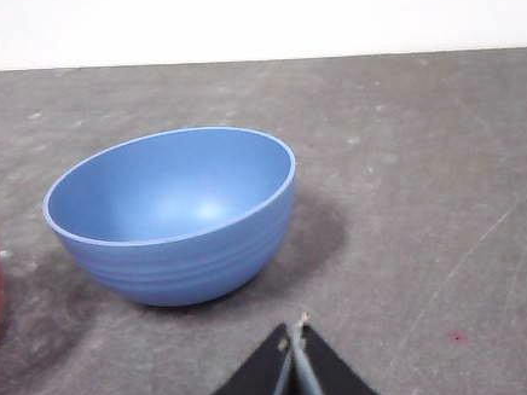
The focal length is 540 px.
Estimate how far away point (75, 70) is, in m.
0.824
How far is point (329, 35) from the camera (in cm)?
74.9
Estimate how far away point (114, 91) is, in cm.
72.0
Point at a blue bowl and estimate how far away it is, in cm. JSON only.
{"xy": [172, 218], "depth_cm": 38.8}
